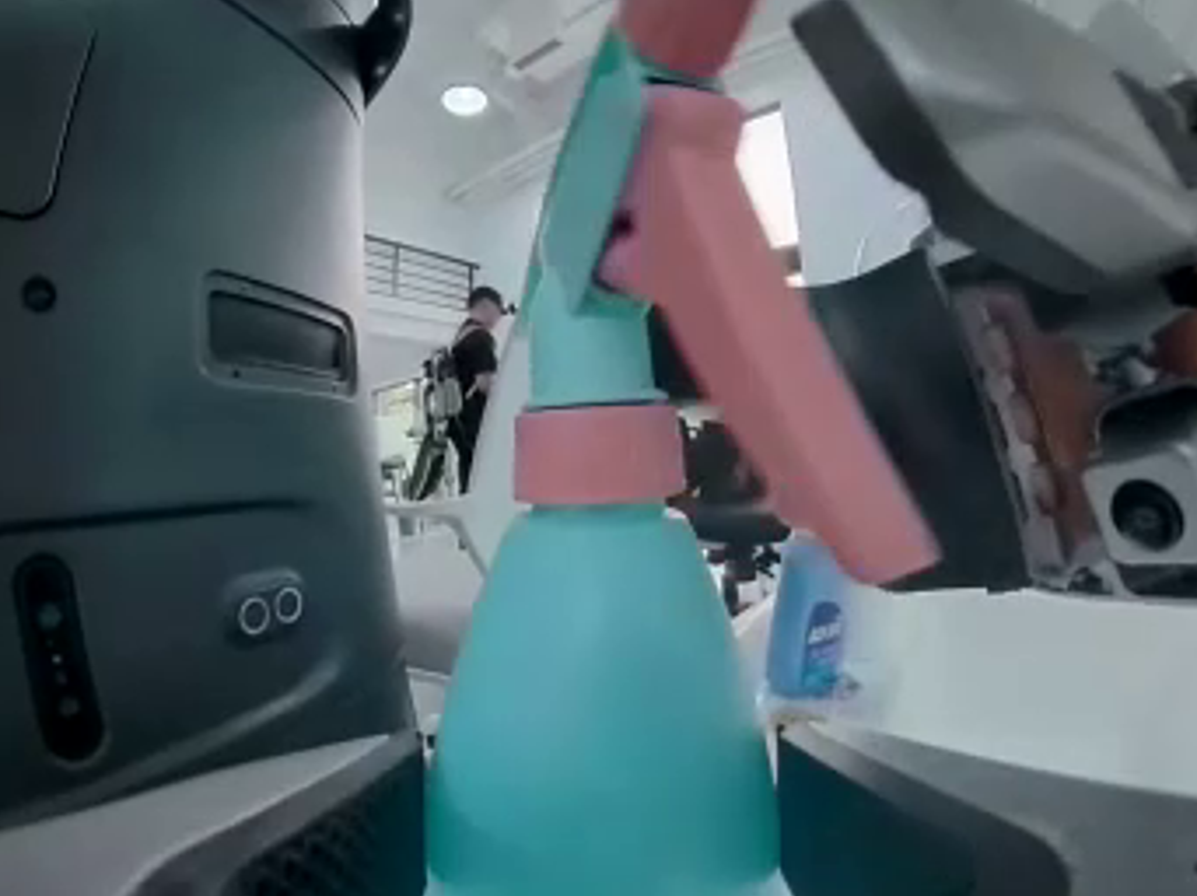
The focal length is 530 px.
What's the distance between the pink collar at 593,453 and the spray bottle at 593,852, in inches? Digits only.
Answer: 2.3
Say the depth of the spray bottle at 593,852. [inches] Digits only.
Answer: 2.6
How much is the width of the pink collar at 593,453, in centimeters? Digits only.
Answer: 1.5
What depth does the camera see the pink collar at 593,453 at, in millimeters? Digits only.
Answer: 79
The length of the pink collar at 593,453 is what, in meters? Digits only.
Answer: 0.026
